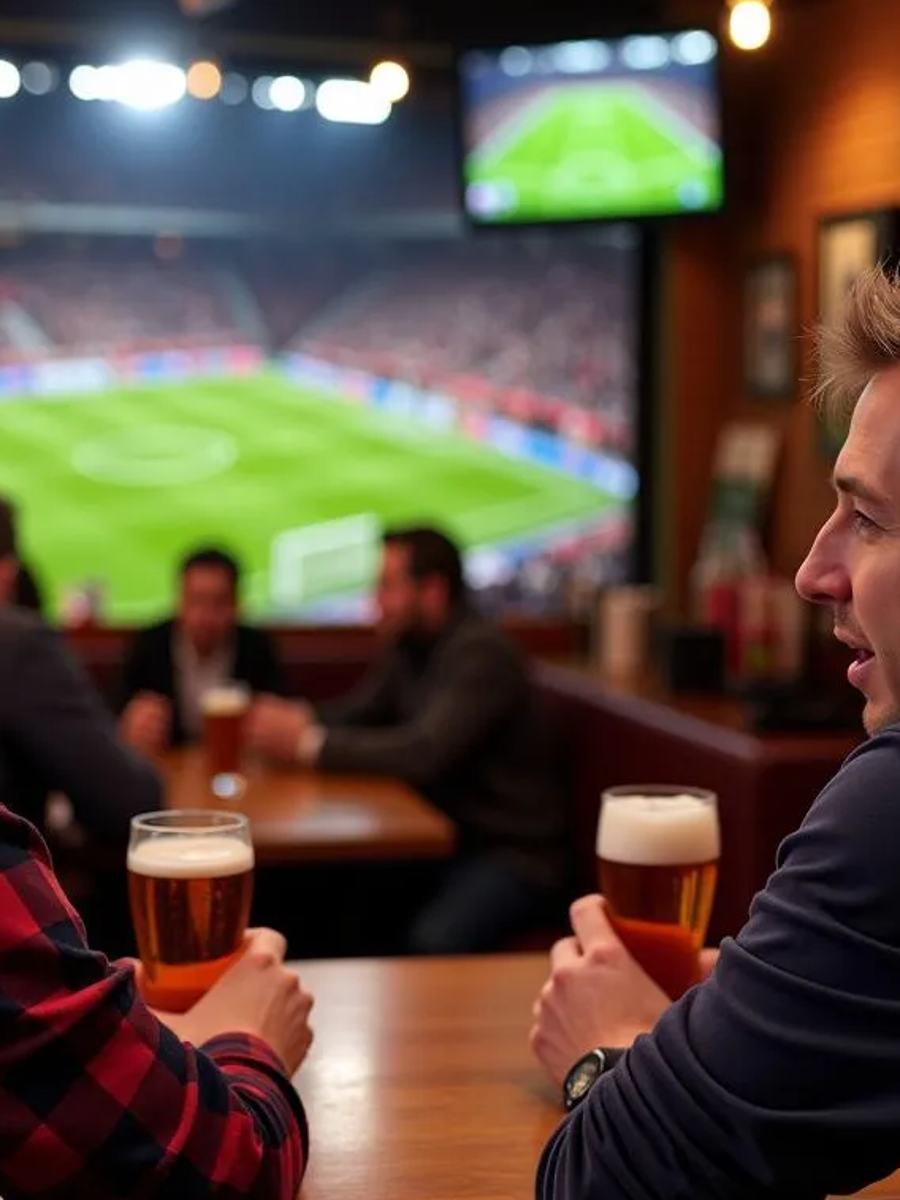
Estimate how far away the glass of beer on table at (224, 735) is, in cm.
396.1
